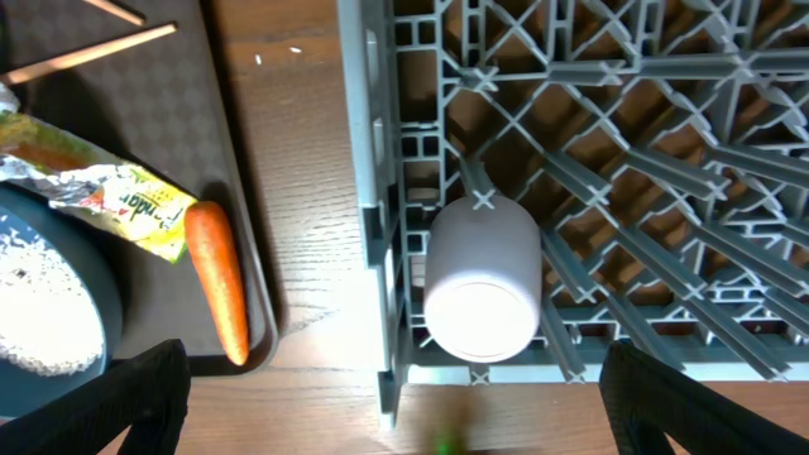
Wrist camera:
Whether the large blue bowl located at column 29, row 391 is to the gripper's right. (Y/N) N
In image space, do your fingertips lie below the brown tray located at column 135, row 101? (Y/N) Y.
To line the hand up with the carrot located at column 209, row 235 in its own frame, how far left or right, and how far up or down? Aligning the claw with the carrot located at column 209, row 235 in the gripper's own frame takes 5.3 inches left and 2.1 inches down.
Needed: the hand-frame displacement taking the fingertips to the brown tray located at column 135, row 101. 7.2 inches left, 1.3 inches up and 8.4 inches forward to get there.
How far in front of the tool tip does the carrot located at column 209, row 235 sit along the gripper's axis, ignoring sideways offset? 7.1 inches or so.
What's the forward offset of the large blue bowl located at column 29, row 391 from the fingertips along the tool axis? That'd be 7.1 inches.
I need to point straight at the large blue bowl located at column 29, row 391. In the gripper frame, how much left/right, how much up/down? The in-plane displacement from the gripper axis to the large blue bowl located at column 29, row 391 amounts to 12.4 inches left and 7.8 inches down.
